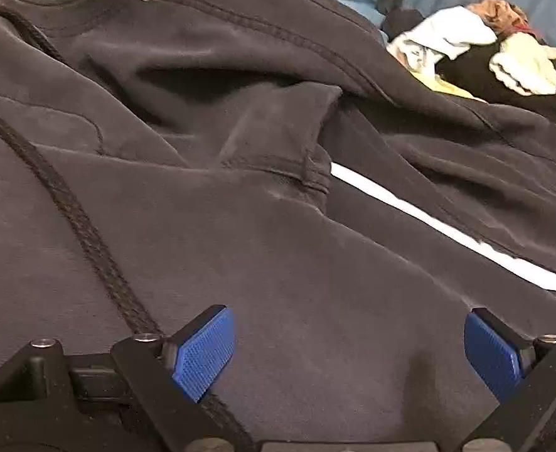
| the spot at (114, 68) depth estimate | 284 mm |
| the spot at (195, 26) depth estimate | 307 mm |
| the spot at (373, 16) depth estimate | 1231 mm |
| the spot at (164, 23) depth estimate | 309 mm |
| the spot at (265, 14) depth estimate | 314 mm |
